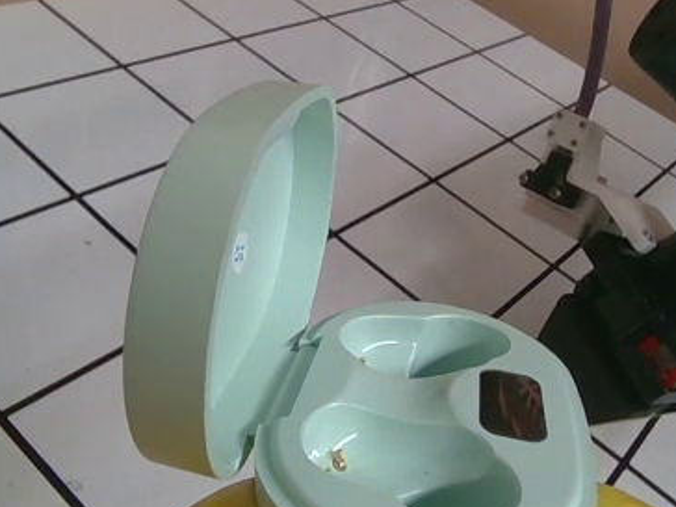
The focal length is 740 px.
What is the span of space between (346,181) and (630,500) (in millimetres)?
399

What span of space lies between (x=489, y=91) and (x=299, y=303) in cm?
53.0

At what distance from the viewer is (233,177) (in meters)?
0.079

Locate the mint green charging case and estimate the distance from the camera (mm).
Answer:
(426, 441), 87 mm

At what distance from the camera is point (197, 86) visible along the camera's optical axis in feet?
1.685

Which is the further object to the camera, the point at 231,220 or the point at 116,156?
the point at 116,156

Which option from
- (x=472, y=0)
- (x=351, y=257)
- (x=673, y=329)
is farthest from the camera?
(x=472, y=0)

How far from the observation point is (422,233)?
17.72 inches

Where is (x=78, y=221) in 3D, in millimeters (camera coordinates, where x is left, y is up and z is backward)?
(133, 16, -393)

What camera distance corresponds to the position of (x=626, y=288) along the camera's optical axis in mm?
271

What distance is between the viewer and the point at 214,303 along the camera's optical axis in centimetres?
7.7

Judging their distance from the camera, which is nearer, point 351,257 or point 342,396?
point 342,396

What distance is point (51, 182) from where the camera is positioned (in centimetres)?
41.0

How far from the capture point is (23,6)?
0.537 metres

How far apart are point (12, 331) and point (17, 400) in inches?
1.48

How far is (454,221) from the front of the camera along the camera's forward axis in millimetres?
466

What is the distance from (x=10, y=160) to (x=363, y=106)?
9.51 inches

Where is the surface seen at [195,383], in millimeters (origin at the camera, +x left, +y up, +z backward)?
(15, -14, -79)
